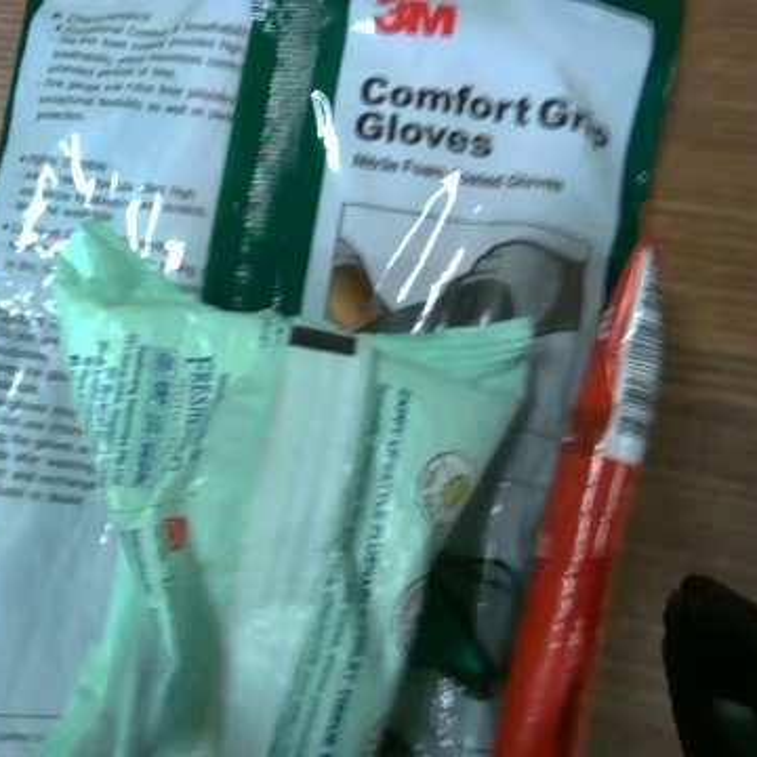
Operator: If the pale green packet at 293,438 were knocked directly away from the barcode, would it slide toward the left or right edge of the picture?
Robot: left
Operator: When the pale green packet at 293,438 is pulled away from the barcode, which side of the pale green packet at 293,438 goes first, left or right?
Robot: left
